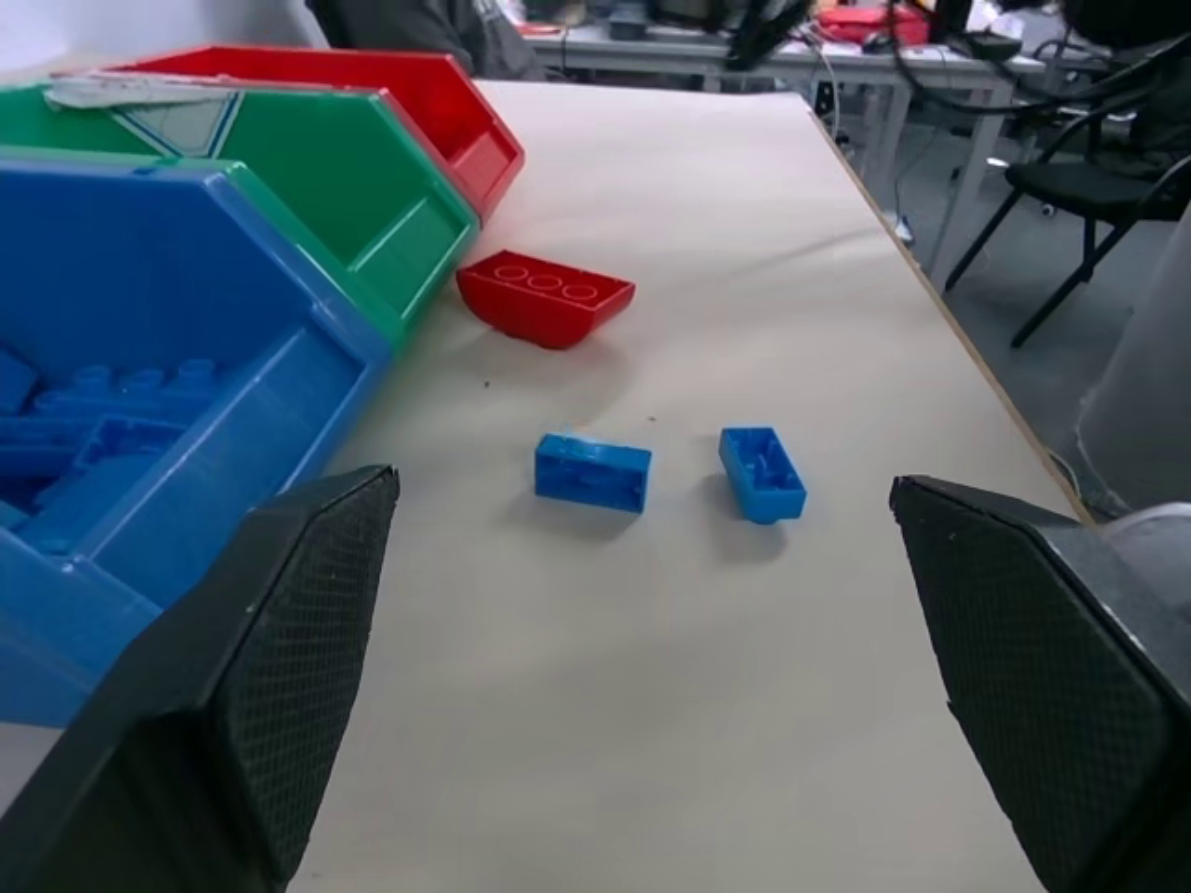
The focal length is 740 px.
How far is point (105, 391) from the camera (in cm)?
20.7
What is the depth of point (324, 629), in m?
0.074
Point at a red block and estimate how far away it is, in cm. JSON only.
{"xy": [551, 306], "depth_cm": 27.5}
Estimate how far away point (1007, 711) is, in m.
0.075
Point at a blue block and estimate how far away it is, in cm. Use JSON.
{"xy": [577, 469], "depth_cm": 20.6}
